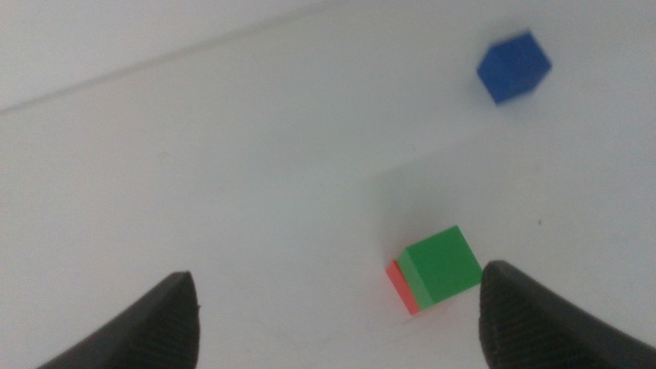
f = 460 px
Prompt: From fingertips to the blue cube at (x=516, y=66), what's the distance?
A) 9 in
B) 18 in
C) 37 in
D) 4 in
Response: B)

Prompt: Quick one: fingertip distance to the green cube at (x=438, y=264)?
A) 10 in
B) 22 in
C) 96 in
D) 46 in
Response: A)

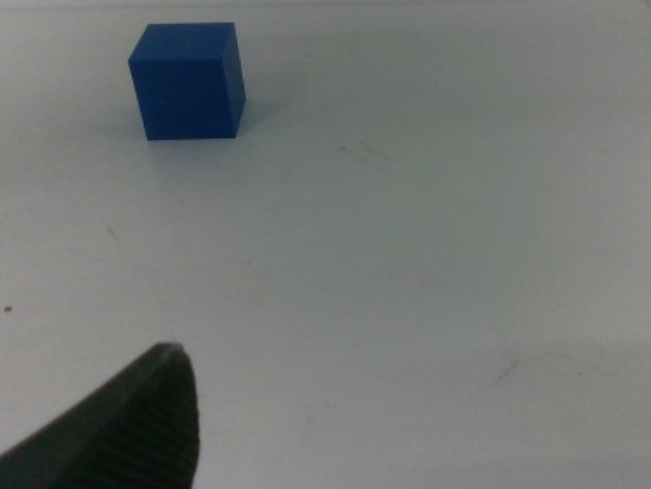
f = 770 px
Prompt: From fingertips to the blue cube at (x=183, y=60), what's the distance?
A) 14 in
B) 21 in
Response: A)

